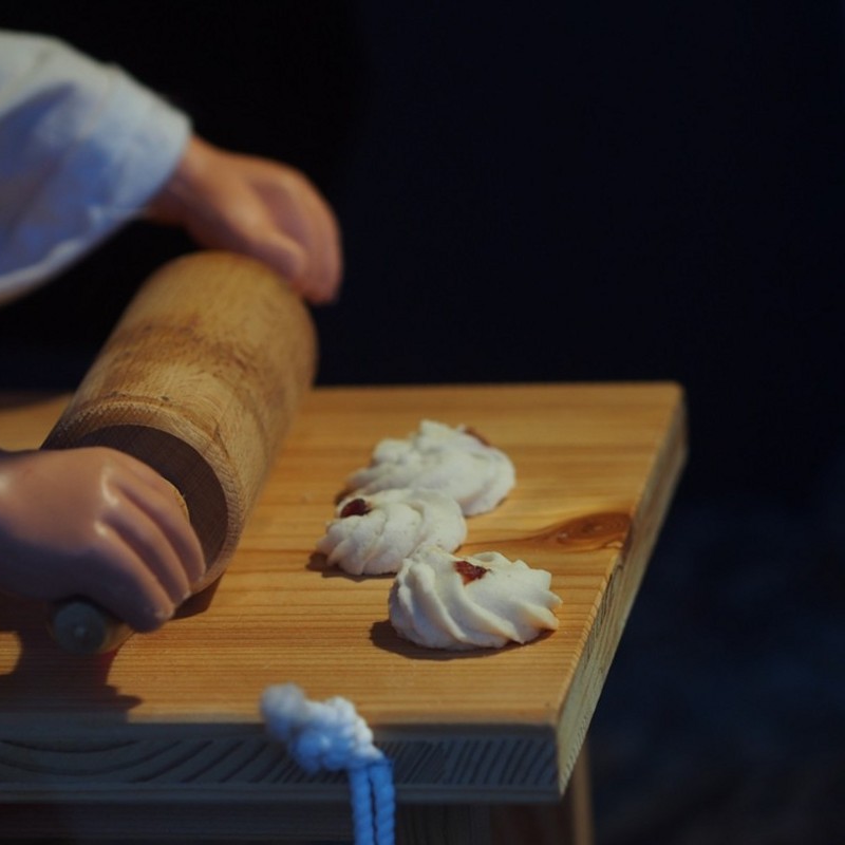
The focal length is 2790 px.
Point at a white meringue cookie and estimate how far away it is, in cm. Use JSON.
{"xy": [439, 466], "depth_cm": 61.6}
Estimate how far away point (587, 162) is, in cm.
92.1
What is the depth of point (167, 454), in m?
0.554
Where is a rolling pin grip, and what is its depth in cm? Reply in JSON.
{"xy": [86, 627], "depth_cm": 51.5}
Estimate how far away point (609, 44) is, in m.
0.904
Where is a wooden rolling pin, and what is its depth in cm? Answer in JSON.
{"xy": [192, 405], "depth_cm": 56.4}
